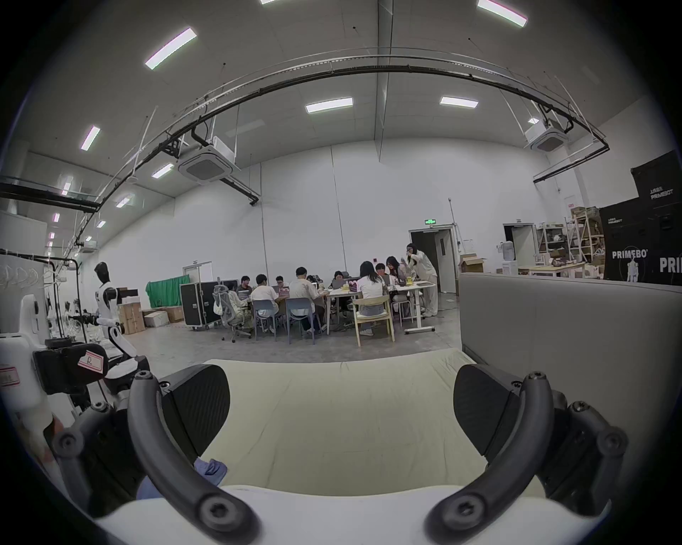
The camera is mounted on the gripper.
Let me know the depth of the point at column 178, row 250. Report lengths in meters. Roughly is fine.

6.7 m

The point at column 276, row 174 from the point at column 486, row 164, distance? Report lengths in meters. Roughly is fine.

7.7 m

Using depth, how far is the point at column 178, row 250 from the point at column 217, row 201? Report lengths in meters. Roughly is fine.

2.8 m

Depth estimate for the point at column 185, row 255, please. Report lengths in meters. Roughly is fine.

6.7 m

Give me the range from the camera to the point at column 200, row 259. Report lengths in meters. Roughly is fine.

6.6 m

